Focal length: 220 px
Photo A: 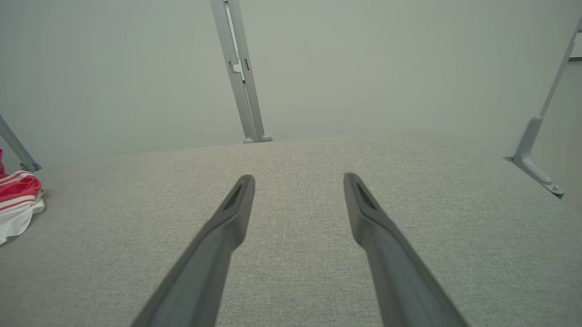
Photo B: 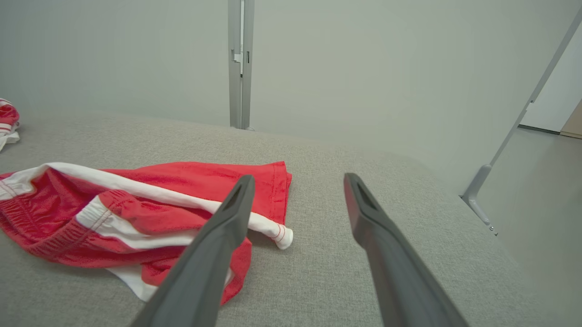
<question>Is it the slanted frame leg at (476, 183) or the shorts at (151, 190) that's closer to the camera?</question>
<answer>the shorts</answer>
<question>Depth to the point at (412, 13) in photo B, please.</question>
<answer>64.4 cm</answer>
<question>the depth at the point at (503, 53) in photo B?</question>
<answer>67.7 cm</answer>
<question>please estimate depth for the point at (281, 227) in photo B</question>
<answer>23.4 cm</answer>
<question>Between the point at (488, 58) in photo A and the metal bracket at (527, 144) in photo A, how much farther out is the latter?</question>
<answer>12.9 cm</answer>
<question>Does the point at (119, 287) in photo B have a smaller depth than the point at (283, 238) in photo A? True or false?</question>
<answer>true</answer>
